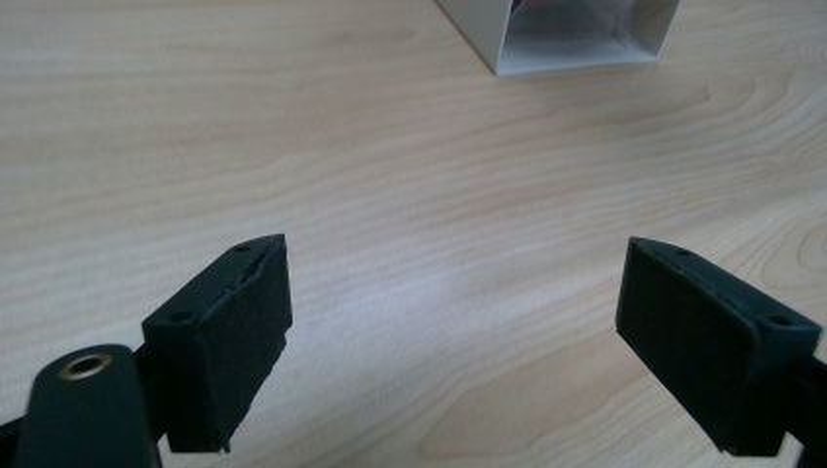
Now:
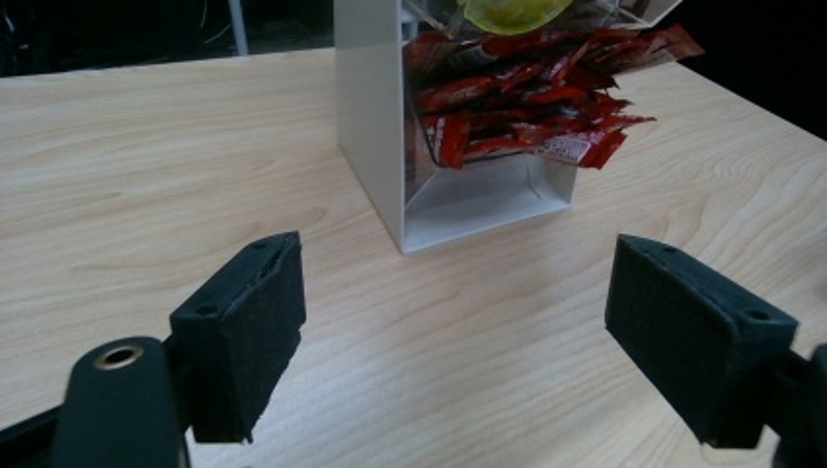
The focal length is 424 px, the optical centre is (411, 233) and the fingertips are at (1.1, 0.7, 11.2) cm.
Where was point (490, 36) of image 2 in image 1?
out of view
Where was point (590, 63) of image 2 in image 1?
out of view
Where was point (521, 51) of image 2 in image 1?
out of view
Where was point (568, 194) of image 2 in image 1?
[656, 48]
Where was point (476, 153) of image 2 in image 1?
out of view
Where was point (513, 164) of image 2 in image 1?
[603, 10]
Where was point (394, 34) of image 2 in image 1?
out of view
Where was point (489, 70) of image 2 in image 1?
out of view
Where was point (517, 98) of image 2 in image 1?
out of view
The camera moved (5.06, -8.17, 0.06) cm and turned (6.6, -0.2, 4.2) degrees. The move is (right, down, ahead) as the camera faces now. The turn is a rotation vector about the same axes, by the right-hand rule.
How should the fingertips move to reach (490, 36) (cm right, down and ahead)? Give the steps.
Match in image 1: out of view, so can't triangulate
Estimated depth: about 17.9 cm
Right of the camera = (x - centre x) * depth / focal length = (490 - 411) * 17.9 / 424 = 3.3 cm
Down from the camera = (y - centre y) * depth / focal length = (36 - 233) * 17.9 / 424 = -8.3 cm
From the fingertips = (right, down, depth) - fingertips = (3.3, -8.3, 17.9) - (1.1, 0.7, 11.2) = (2.2, -9.0, 6.7) cm
Would closing now pinch that exact spot? no
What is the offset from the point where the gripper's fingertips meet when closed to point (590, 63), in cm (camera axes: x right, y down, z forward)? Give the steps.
Match in image 1: out of view, so can't triangulate
Estimated depth: about 21.3 cm
Right of the camera = (x - centre x) * depth / focal length = (590 - 411) * 21.3 / 424 = 9.0 cm
Down from the camera = (y - centre y) * depth / focal length = (63 - 233) * 21.3 / 424 = -8.5 cm
From the fingertips = (right, down, depth) - fingertips = (9.0, -8.5, 21.3) - (1.1, 0.7, 11.2) = (7.9, -9.2, 10.1) cm
Would closing now pinch that exact spot? no
